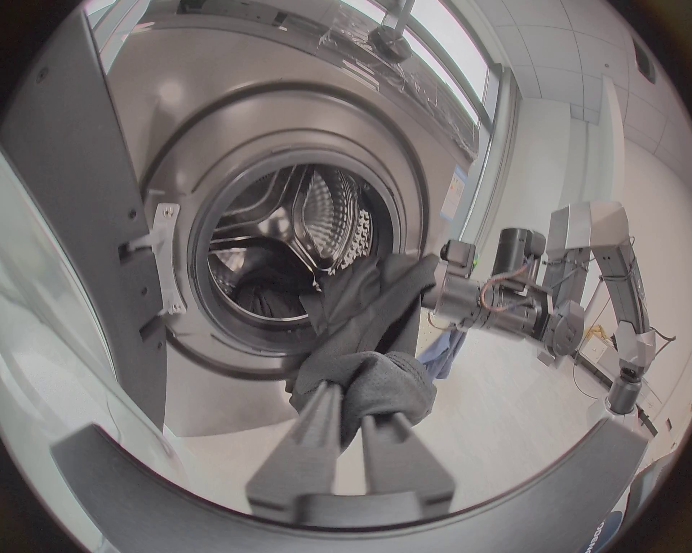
distance camera pixel 196,232
(in inches)

Roughly 6.3 inches

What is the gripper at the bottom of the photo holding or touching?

A dark grey cloth

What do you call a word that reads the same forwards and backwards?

A palindrome

Distance of the blue cloth @ 441,353 from the lens (inches)?

Roughly 23.6 inches

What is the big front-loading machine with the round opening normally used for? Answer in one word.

Washing

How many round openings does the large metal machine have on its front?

One round opening

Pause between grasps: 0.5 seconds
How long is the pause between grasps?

The pause between grasps is 0.5 seconds.

